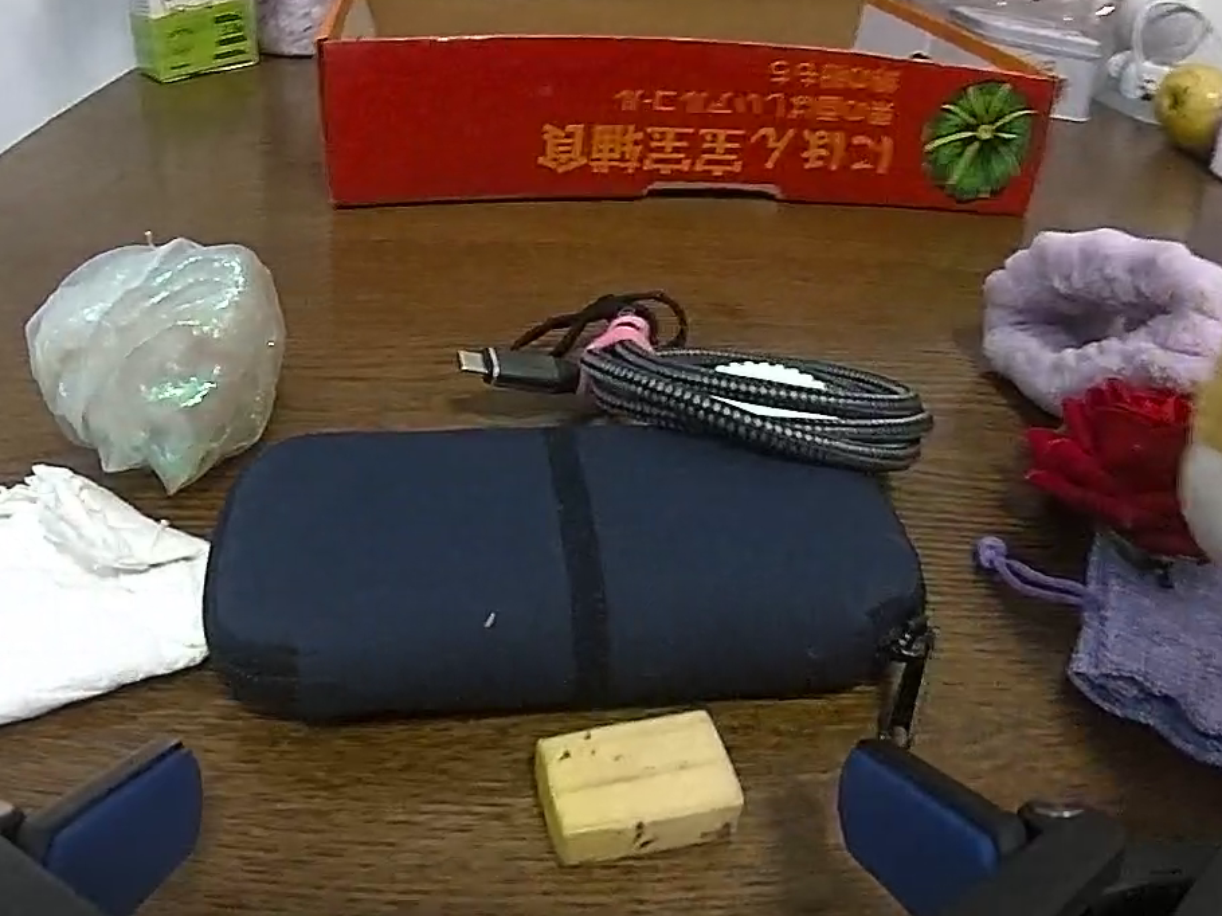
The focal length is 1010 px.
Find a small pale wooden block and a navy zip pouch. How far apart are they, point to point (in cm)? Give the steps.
Small pale wooden block: at (649, 785), depth ≈ 16.1 cm
Navy zip pouch: at (514, 567), depth ≈ 17.9 cm
Offset in the image plane ≈ 4.2 cm
Depth offset = 17.9 - 16.1 = 1.8 cm
Distance = √(offset in the image plane² + depth offset²) = √(4.2² + 1.8²) = 4.6 cm
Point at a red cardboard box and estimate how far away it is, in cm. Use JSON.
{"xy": [590, 87], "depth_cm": 37.4}
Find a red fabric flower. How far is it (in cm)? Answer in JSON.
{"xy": [1112, 464], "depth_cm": 21.2}
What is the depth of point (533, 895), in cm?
15.7
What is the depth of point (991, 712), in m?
0.19
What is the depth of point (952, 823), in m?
0.10
